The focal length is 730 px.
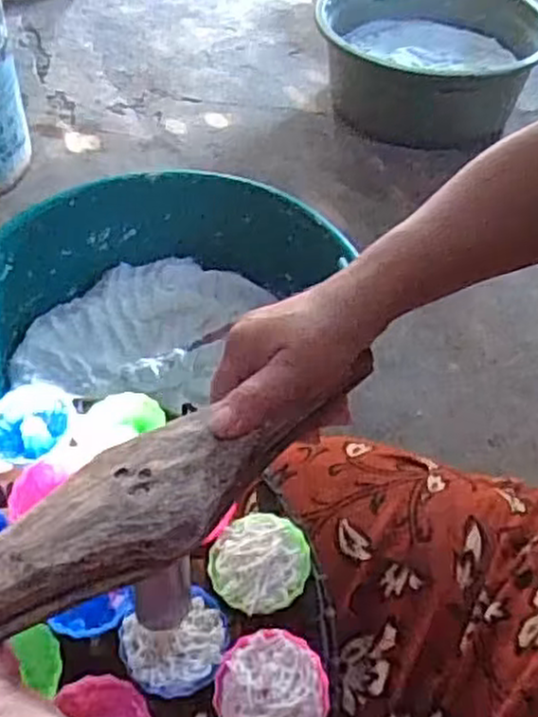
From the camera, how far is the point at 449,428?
0.880m

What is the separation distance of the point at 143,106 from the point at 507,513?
109.0cm

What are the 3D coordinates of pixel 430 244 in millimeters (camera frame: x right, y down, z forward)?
(94, -66, 421)

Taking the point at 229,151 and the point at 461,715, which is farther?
the point at 229,151

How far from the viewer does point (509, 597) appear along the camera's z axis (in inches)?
18.77

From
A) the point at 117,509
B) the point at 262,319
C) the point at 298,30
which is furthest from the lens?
the point at 298,30

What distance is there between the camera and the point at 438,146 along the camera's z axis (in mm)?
1279

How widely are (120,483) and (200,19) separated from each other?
57.21 inches

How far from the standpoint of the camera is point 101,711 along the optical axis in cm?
43.9

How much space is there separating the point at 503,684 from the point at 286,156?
3.158 ft

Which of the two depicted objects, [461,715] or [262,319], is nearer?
[262,319]

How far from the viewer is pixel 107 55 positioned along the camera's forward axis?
147.8 centimetres

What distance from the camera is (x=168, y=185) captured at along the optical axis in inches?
35.79

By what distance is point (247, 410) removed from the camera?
0.386 metres

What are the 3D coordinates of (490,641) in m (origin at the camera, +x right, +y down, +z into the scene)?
(0.133, 0.168, 0.472)

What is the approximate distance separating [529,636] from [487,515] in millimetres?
109

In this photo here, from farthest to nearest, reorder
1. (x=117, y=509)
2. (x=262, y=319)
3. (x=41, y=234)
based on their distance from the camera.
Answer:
(x=41, y=234) > (x=262, y=319) > (x=117, y=509)

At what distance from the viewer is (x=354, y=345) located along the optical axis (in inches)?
16.23

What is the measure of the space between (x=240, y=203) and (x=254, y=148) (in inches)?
15.09

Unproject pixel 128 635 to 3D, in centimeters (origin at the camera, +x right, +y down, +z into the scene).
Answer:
(-8.1, 15.7, 44.7)

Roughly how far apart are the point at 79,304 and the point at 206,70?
0.742 metres

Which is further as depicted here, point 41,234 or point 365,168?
point 365,168

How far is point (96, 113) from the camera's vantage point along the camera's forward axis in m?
1.339
